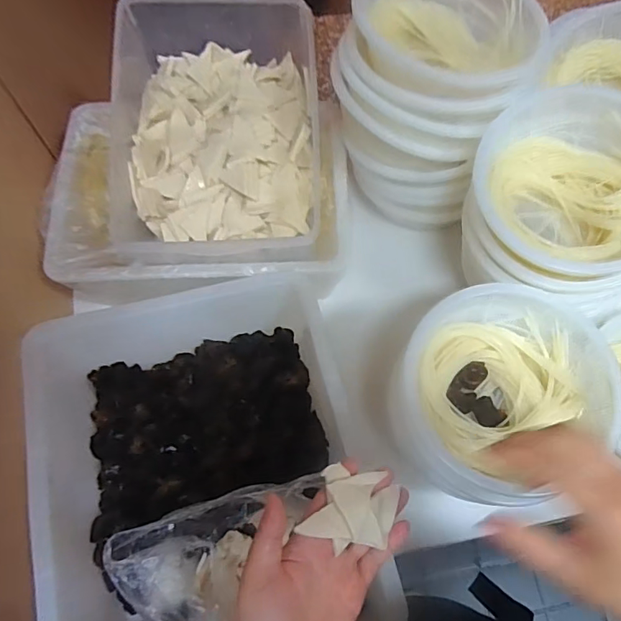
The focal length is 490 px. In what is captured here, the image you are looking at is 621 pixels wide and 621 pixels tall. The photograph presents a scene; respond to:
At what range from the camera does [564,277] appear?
421 millimetres

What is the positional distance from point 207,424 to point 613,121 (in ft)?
1.59

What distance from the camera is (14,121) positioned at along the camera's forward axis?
0.61 metres

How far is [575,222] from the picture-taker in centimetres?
47.1

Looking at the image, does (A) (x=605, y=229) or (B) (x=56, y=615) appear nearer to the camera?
(B) (x=56, y=615)

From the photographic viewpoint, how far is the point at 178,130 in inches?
22.98

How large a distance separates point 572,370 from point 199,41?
52.8cm

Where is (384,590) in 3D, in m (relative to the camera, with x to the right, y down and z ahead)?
(0.059, 0.227, 0.358)

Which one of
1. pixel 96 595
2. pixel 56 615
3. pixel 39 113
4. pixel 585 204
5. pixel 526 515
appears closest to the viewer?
pixel 526 515

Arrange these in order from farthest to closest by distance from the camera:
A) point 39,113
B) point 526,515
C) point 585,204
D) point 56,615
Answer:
point 39,113 > point 585,204 > point 56,615 > point 526,515

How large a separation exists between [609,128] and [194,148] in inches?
16.24

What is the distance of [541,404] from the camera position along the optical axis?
415 millimetres

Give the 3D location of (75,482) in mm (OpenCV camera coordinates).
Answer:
(-211, 160, 451)

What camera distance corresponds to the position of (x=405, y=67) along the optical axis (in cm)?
50.4

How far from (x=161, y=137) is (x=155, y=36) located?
125 mm

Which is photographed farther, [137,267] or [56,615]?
[137,267]

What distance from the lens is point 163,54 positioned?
635 mm

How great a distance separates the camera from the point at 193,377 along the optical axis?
528 mm

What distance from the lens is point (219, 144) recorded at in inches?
22.40

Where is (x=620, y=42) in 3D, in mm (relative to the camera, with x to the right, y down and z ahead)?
(367, -306, 605)

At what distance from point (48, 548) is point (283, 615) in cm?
22.9

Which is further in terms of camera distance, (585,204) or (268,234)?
(268,234)

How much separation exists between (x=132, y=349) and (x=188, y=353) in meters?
0.06
